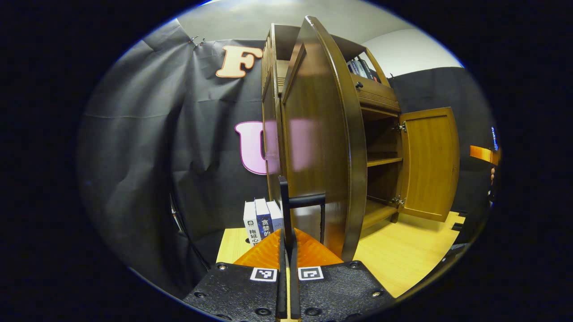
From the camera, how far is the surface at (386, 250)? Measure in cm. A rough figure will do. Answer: It's roughly 34 cm from the lens.
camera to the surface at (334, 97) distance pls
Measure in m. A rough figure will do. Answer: Around 0.10 m.
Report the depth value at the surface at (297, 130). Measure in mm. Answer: Roughly 225 mm from the viewpoint.
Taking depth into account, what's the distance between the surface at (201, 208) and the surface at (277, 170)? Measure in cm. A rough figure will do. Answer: I get 43 cm.
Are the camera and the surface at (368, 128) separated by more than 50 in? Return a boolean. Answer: False
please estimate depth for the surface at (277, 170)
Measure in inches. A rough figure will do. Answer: It's about 15 in away.
